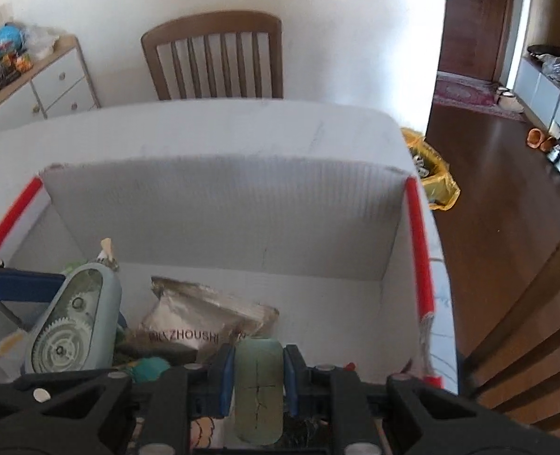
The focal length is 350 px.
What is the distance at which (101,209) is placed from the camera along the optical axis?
0.25 metres

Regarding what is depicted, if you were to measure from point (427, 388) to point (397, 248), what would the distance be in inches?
5.79

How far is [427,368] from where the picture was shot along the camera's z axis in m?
0.12

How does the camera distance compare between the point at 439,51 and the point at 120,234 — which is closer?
the point at 120,234

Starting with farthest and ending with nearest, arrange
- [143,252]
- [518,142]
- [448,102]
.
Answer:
1. [448,102]
2. [518,142]
3. [143,252]

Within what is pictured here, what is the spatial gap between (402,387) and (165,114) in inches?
20.29

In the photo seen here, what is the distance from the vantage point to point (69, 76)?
40.78 inches

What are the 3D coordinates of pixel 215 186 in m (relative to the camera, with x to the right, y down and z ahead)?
(-0.043, -0.028, 0.230)

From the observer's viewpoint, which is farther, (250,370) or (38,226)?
(38,226)

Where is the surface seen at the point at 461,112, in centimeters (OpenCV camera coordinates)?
(122.5, -80.8, 205.9)

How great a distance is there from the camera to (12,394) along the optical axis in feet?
0.28

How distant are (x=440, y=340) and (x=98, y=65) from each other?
1.41 m

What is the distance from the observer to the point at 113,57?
3.624ft

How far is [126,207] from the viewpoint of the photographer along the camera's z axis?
25.1 cm

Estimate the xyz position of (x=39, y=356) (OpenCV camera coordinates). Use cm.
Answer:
(-12.4, 6.3, 13.9)

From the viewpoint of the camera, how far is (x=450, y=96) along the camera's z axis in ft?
7.12

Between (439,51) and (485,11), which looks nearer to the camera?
(439,51)

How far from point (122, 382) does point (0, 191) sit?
0.54 meters

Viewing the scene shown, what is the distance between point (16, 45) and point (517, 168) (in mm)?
2458

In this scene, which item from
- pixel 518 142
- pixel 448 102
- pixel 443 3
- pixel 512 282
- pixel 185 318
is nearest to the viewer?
pixel 185 318

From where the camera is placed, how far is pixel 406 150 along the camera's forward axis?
1.328ft

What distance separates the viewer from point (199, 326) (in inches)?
8.16

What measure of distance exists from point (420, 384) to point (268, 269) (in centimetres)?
20.6
